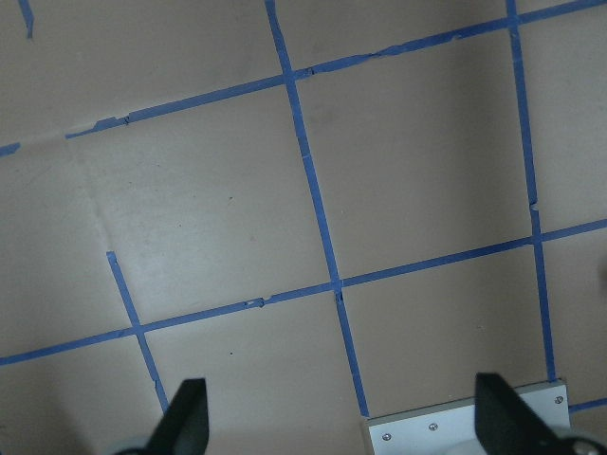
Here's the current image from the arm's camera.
**Question:** How far into the scene is pixel (248, 173), counting from the camera?
1: 914 millimetres 2: 488 millimetres
**Answer:** 2

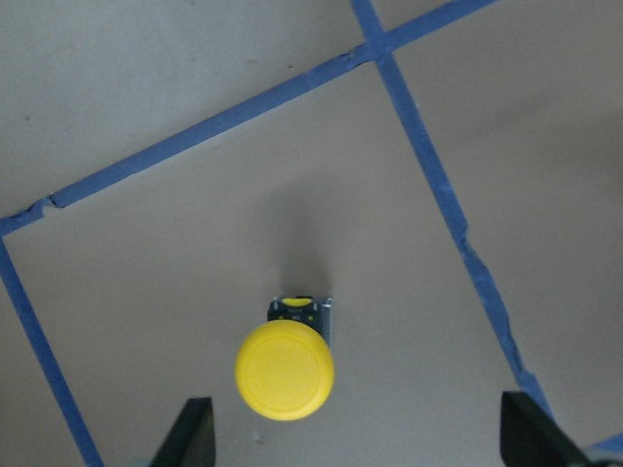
**Question:** How far into the scene is pixel (220, 448), counting from the camera?
1: 260 millimetres 2: 525 millimetres
**Answer:** 1

